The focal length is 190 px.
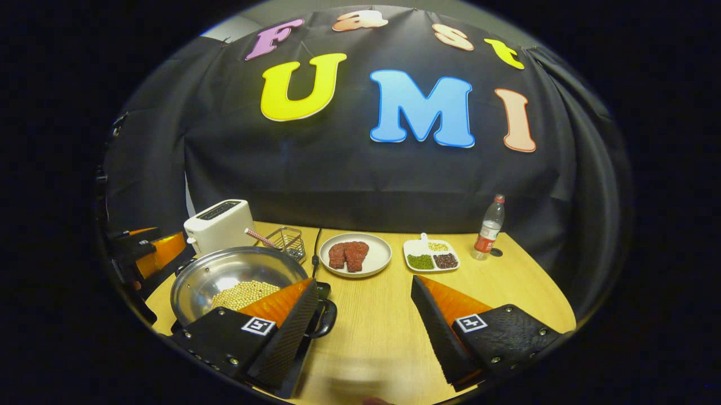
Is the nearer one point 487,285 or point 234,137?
point 487,285

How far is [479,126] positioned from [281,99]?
0.71m

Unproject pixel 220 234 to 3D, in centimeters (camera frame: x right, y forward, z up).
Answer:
(-37.8, 37.0, -8.6)

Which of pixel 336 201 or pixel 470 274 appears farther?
pixel 336 201

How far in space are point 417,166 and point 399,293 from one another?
43.5 cm

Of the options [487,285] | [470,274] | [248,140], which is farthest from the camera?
[248,140]

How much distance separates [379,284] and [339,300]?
0.11m

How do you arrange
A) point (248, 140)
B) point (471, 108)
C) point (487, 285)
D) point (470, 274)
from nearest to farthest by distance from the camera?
point (487, 285) < point (470, 274) < point (471, 108) < point (248, 140)

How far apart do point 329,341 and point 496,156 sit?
0.79 meters

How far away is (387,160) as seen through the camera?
0.56m

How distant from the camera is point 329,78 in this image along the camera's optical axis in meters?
0.46

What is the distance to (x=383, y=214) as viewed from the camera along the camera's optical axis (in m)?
0.64

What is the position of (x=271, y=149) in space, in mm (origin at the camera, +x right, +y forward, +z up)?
(-333, 574, 238)

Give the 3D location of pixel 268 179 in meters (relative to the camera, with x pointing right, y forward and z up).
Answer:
(-0.355, 0.620, 0.116)

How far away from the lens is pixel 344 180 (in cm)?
60.4

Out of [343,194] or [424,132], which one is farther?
[343,194]

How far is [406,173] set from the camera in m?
0.57

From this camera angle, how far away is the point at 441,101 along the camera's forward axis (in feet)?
1.56

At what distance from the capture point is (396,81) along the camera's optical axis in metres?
0.46

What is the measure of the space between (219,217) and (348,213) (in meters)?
0.43

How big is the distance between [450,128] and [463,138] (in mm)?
57

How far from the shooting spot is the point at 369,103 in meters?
0.50

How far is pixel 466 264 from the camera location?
0.46m
